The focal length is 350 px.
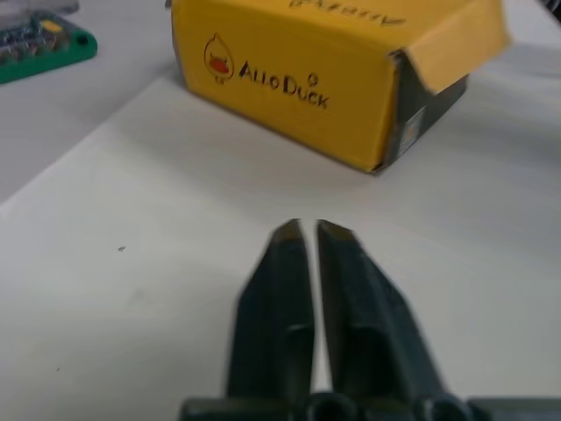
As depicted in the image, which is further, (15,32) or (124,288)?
(15,32)

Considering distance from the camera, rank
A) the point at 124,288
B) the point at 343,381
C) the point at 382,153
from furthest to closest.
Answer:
the point at 382,153 > the point at 124,288 > the point at 343,381

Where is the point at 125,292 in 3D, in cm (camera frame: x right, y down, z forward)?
(-6.3, 3.3, 13.9)

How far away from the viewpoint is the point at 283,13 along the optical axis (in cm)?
19.0

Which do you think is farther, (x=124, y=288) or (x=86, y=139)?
(x=86, y=139)

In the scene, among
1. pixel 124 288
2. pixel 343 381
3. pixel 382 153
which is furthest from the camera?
pixel 382 153

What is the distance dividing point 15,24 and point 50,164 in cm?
19.8

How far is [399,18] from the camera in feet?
0.583

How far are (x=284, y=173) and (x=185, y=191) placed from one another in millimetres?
57

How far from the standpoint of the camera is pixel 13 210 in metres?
0.179

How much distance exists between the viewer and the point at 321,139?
0.212 meters

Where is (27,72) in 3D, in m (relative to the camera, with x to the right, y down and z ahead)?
(-0.218, -0.120, 0.293)

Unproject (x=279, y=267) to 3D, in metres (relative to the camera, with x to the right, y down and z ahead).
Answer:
(0.000, 0.012, 0.072)

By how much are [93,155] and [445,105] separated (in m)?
0.242

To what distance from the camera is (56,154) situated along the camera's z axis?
0.709 feet

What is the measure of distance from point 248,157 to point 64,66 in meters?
0.233

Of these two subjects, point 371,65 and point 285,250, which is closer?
point 285,250

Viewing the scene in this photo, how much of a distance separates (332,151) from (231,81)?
0.087 meters

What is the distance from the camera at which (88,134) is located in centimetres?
23.2

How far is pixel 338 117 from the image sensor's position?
19.6 cm

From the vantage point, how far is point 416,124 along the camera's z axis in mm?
212

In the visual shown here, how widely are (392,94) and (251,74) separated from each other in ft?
0.309

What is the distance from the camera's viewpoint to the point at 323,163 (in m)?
0.212
